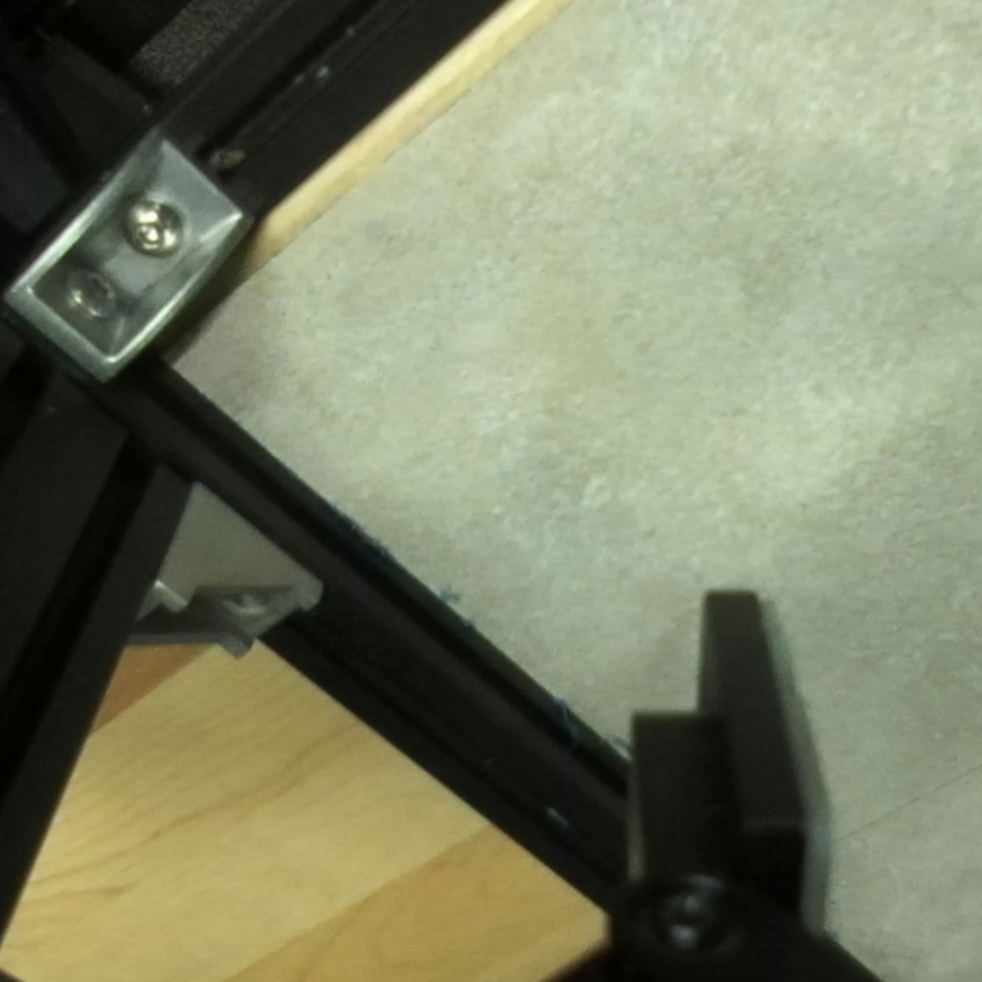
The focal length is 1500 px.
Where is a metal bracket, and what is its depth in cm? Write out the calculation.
Position in the image: (148, 235)
Edge pixels: (55, 340), (206, 175)
Apparent size = √((206 − 55)² + (340 − 175)²) = 224 px
True size ≈ 3.4 cm
Distance from the camera = focal length × true size ÷ apparent size = 1500 × 3.4 ÷ 224 = 22.8 cm
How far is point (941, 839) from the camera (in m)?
0.32
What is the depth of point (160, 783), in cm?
31.3
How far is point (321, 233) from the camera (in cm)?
23.5
